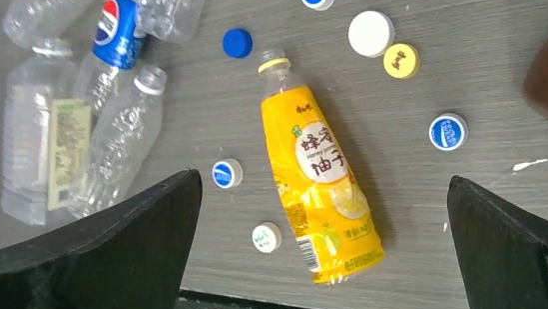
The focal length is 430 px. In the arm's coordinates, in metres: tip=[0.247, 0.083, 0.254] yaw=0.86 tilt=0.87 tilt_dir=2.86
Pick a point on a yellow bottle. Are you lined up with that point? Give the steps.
Yellow bottle: pixel (322, 200)
Spot straight below the gripper: (448, 125)
Error right in the image: about -0.096 m
Error up in the image: about -0.065 m
Image right, in the arm's axes = (cos(yaw), sin(yaw)) = (cos(0.86), sin(0.86)) = (0.652, 0.758)
Image up, in the arm's axes = (-sin(yaw), cos(yaw)) = (-0.758, 0.652)
Move = error right * image right + error up * image up = -0.096 * (0.652, 0.758) + (-0.065) * (-0.758, 0.652) = (-0.013, -0.115) m
Target = tip + move = (0.247, 0.083) + (-0.013, -0.115) = (0.234, -0.032) m
Length of the move = sqrt((-0.013)^2 + (-0.115)^2) = 0.116 m
Lined up (within 0.02 m)? 0.116 >= 0.02, so no
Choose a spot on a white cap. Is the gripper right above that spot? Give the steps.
White cap: pixel (369, 30)
Spot straight below the gripper: (448, 125)
Error right in the image: about -0.071 m
Error up in the image: about 0.080 m
Image right, in the arm's axes = (cos(yaw), sin(yaw)) = (cos(0.86), sin(0.86)) = (0.652, 0.758)
Image up, in the arm's axes = (-sin(yaw), cos(yaw)) = (-0.758, 0.652)
Move = error right * image right + error up * image up = -0.071 * (0.652, 0.758) + 0.080 * (-0.758, 0.652) = (-0.107, -0.002) m
Target = tip + move = (0.247, 0.083) + (-0.107, -0.002) = (0.140, 0.081) m
Length of the move = sqrt((-0.107)^2 + (-0.002)^2) = 0.107 m
Lined up (within 0.02 m)? 0.107 >= 0.02, so no
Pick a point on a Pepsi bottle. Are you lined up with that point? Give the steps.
Pepsi bottle: pixel (105, 76)
Spot straight below the gripper: (448, 125)
Error right in the image: about -0.371 m
Error up in the image: about 0.041 m
Image right, in the arm's axes = (cos(yaw), sin(yaw)) = (cos(0.86), sin(0.86)) = (0.652, 0.758)
Image up, in the arm's axes = (-sin(yaw), cos(yaw)) = (-0.758, 0.652)
Move = error right * image right + error up * image up = -0.371 * (0.652, 0.758) + 0.041 * (-0.758, 0.652) = (-0.273, -0.254) m
Target = tip + move = (0.247, 0.083) + (-0.273, -0.254) = (-0.026, -0.171) m
Length of the move = sqrt((-0.273)^2 + (-0.254)^2) = 0.373 m
Lined up (within 0.02 m)? 0.373 >= 0.02, so no
